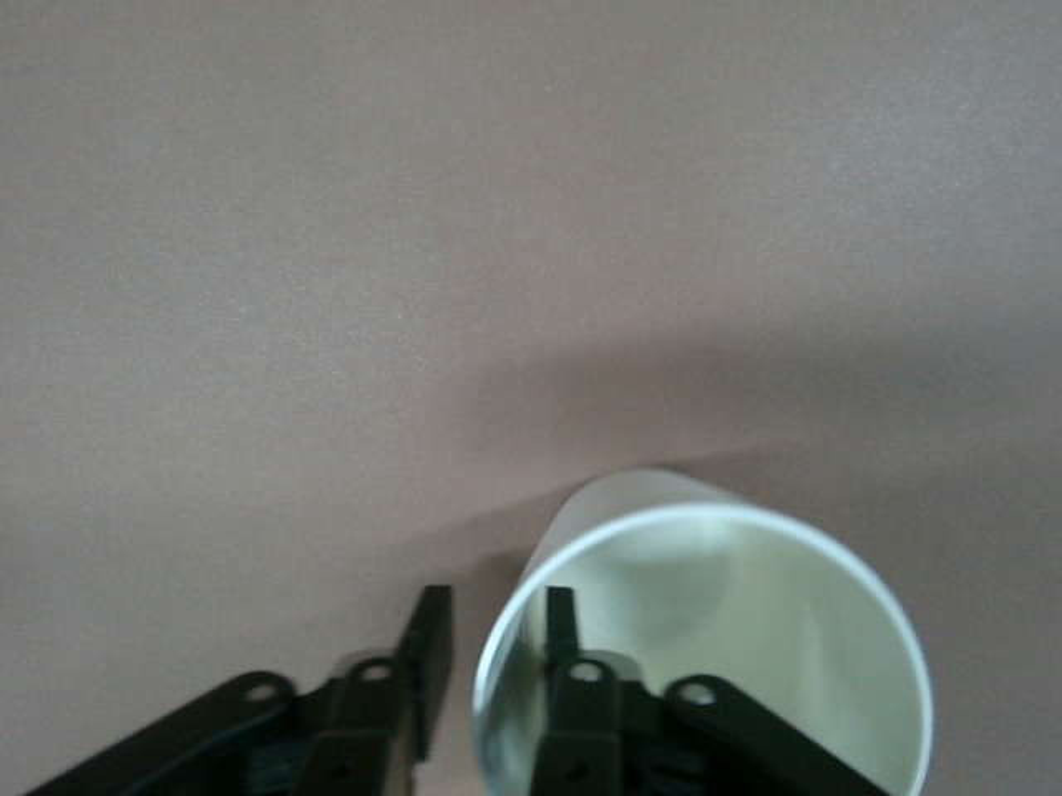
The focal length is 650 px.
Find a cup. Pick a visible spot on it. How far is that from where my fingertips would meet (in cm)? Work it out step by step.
Where the fingertips would meet: at (495, 648), depth: about 16.4 cm
Cup: at (694, 581), depth: about 18.4 cm
Ahead = object depth - fingertip depth = 18.4 - 16.4 = 2.0 cm
Right of the fingertips: about 5.6 cm
Down from the fingertips: about -1.2 cm
Straight-line distance = sqrt(ahead^2 + right^2 + down^2) = sqrt(2.0^2 + 5.6^2 + (-1.2)^2) = 6.1 cm
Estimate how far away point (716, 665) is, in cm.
17.4
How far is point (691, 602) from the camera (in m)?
0.184
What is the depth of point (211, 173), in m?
0.183
